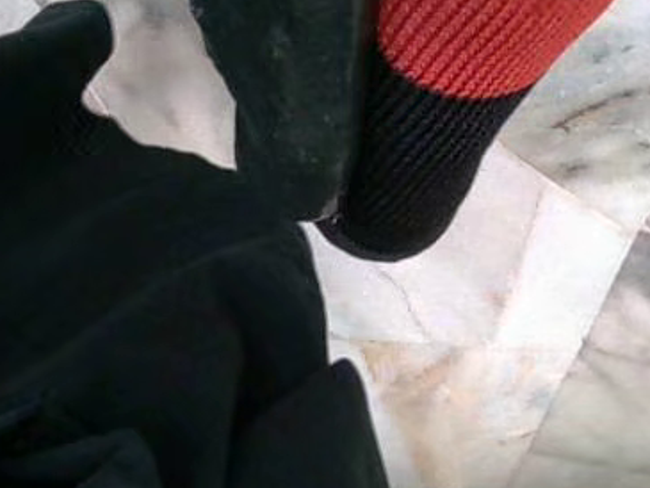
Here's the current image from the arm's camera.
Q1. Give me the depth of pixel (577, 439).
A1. 0.937 m from the camera.

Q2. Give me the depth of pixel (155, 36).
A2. 0.709 m from the camera.

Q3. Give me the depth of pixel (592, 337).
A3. 0.853 m from the camera.

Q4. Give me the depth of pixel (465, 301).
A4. 0.841 m from the camera.

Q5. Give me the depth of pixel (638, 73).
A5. 0.688 m from the camera.

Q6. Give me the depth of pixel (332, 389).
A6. 0.259 m from the camera.

